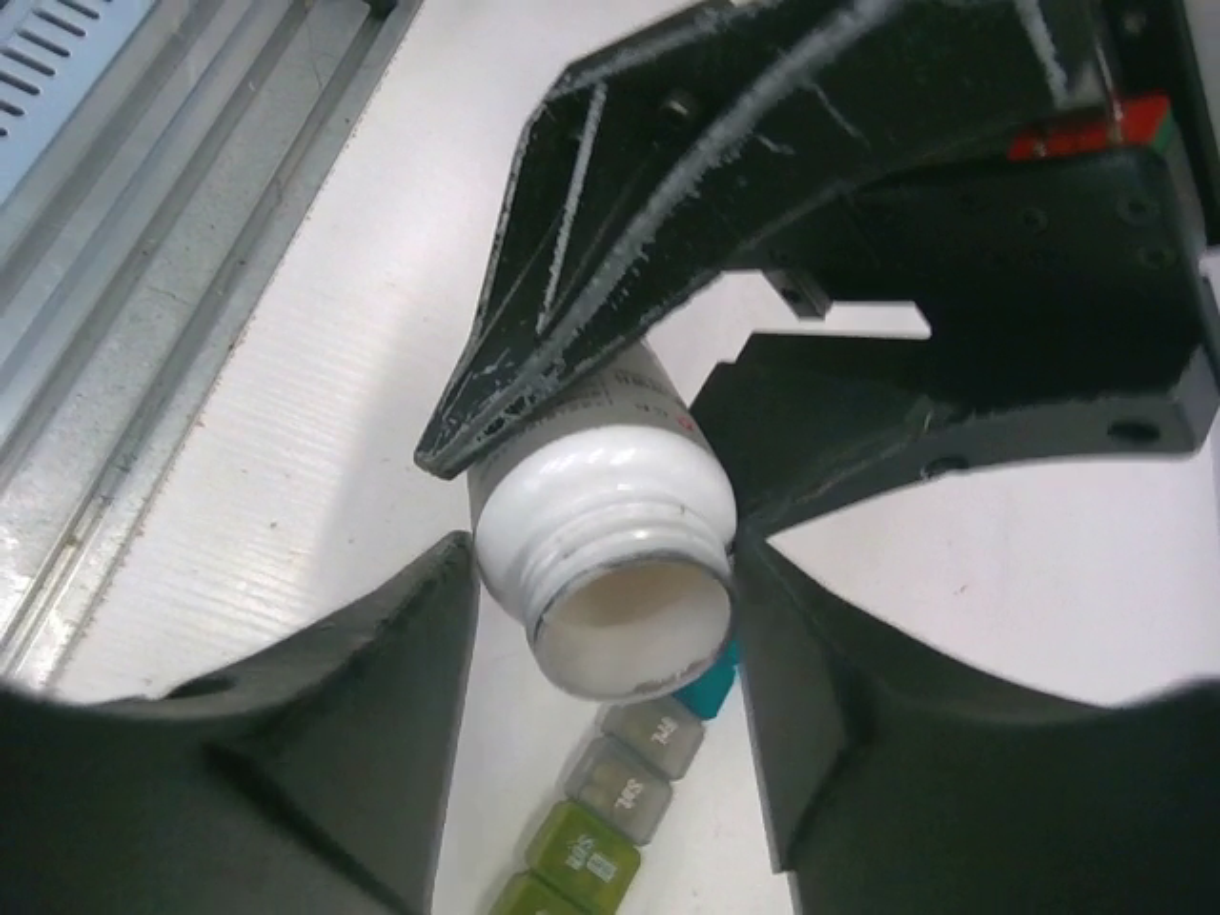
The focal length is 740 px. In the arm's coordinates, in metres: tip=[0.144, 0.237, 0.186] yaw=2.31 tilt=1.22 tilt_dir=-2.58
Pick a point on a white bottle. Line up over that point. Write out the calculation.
White bottle: at (603, 509)
Where the gripper would land: (605, 550)
Gap right in the image: about -0.014 m
Gap up in the image: about 0.001 m
Image right, in the arm's axes = (cos(yaw), sin(yaw)) = (cos(2.31), sin(2.31)) = (-0.674, 0.739)
Image up, in the arm's axes = (-sin(yaw), cos(yaw)) = (-0.739, -0.674)
Move = gap right * image right + gap up * image up = -0.014 * (-0.674, 0.739) + 0.001 * (-0.739, -0.674) = (0.009, -0.011) m
Goal = tip + move = (0.144, 0.237) + (0.009, -0.011) = (0.153, 0.226) m
Distance to move = sqrt(0.009^2 + (-0.011)^2) = 0.014 m
Already lined up (within 0.02 m)? 0.014 < 0.02, so yes
